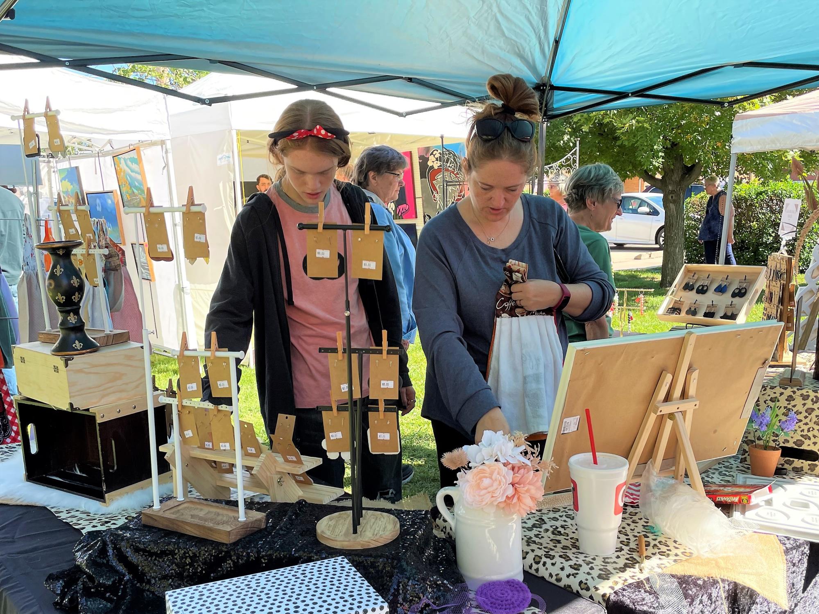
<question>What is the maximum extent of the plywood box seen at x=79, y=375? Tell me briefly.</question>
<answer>Approximately 0.28 m.</answer>
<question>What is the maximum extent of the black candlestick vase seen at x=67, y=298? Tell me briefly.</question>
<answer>Approximately 0.25 m.</answer>
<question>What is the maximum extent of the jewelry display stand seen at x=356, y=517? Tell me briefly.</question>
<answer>Approximately 0.58 m.</answer>
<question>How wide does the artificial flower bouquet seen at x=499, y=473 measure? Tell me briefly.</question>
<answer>0.17 m</answer>
